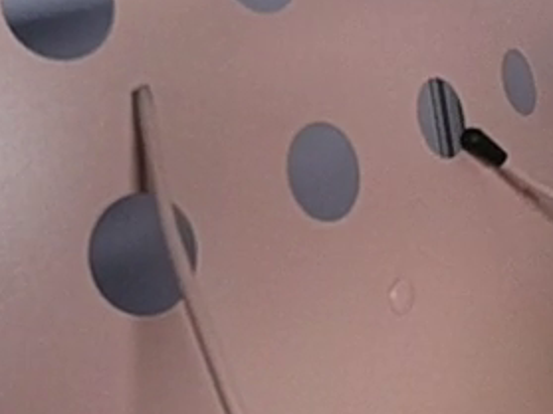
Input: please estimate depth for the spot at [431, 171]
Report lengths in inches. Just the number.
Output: 6
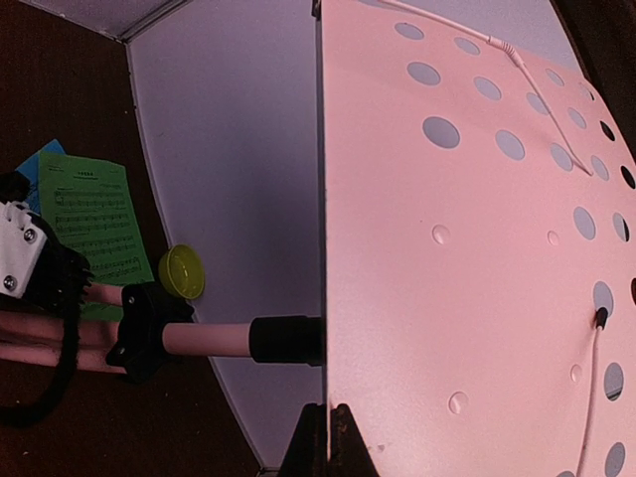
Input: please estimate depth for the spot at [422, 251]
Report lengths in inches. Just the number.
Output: 5
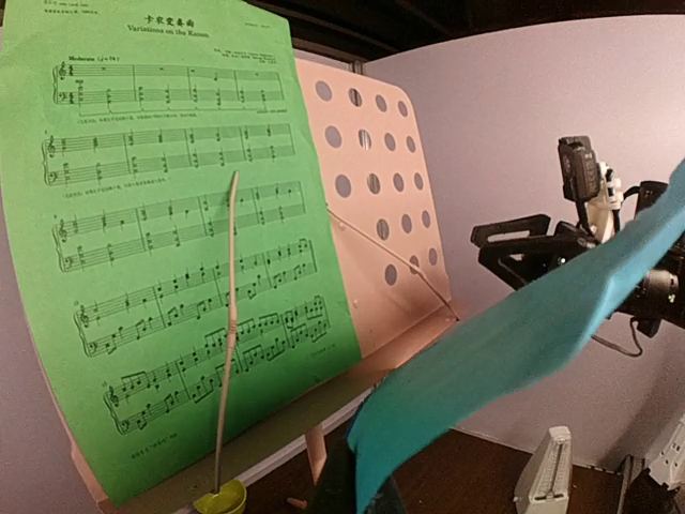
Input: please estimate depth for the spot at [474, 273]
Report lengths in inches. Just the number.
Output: 31
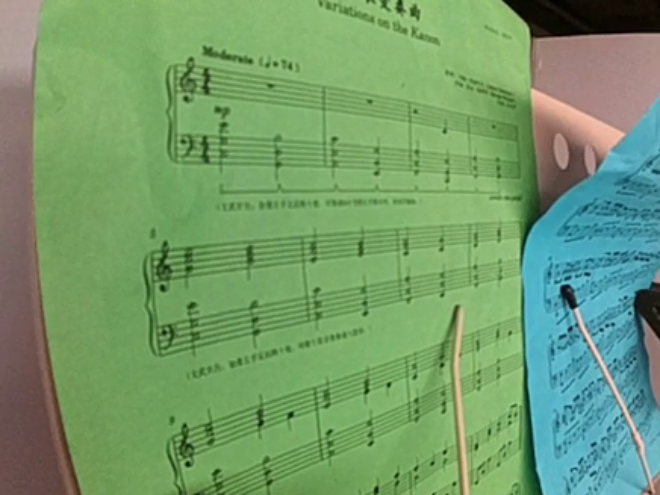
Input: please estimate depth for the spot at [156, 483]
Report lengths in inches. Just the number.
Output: 4
